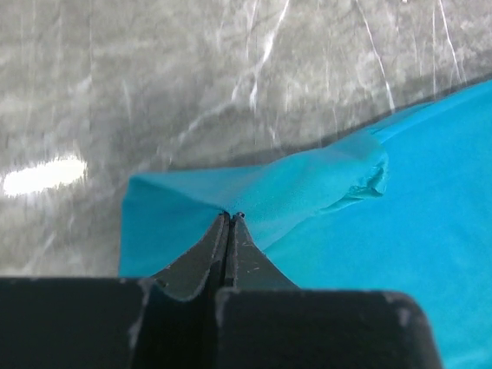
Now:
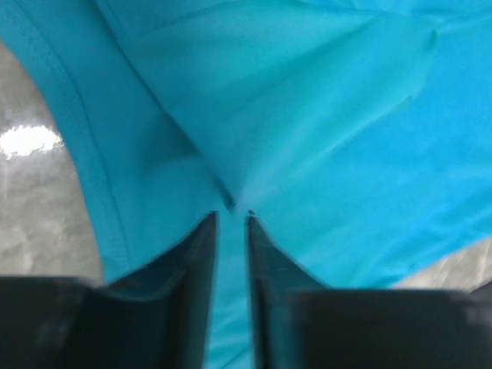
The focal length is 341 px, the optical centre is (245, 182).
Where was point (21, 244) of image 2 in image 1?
out of view
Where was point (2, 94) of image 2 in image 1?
out of view
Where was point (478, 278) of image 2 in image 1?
out of view
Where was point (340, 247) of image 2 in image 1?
out of view
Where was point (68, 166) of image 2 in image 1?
out of view
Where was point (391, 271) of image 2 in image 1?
out of view
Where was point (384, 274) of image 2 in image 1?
out of view
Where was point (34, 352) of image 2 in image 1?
on the gripper
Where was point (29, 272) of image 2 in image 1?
out of view
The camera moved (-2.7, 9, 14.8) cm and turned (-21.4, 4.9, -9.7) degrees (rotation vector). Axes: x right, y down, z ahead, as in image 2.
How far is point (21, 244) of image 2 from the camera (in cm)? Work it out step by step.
Same point in image 1: out of view, so can't triangulate
Estimated depth: about 17.0 cm
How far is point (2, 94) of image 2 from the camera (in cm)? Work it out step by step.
Same point in image 1: out of view, so can't triangulate
Estimated depth: about 13.7 cm
